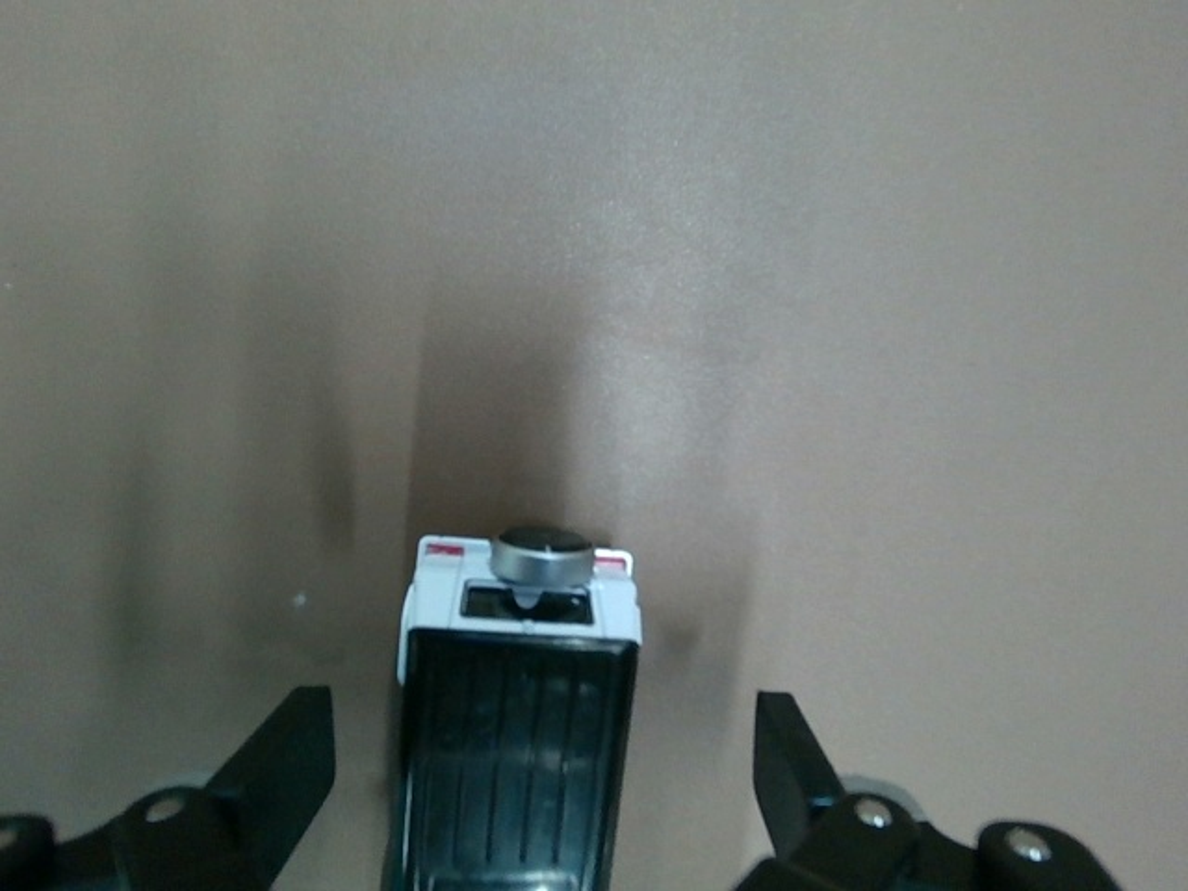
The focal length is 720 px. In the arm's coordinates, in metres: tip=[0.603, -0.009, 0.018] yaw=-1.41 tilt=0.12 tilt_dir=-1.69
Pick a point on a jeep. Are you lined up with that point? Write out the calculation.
Jeep: pixel (518, 741)
Going straight down, the gripper lands at: (551, 709)
Offset right in the image ~ -0.008 m
Offset up in the image ~ 0.010 m (as if seen from straight overhead; perspective puts the point's pixel below the landing spot)
Image right, in the arm's axes = (cos(yaw), sin(yaw)) = (cos(-1.41), sin(-1.41)) = (0.160, -0.987)
Image up, in the arm's axes = (-sin(yaw), cos(yaw)) = (0.987, 0.160)
Move = offset right * image right + offset up * image up = -0.008 * (0.160, -0.987) + 0.010 * (0.987, 0.160) = (0.009, 0.009) m
New position = tip + move = (0.603, -0.009) + (0.009, 0.009) = (0.612, 0.000) m
Distance to move = sqrt(0.009**2 + 0.009**2) = 0.013 m
Lined up (within 0.02 m)? 0.013 < 0.02, so yes
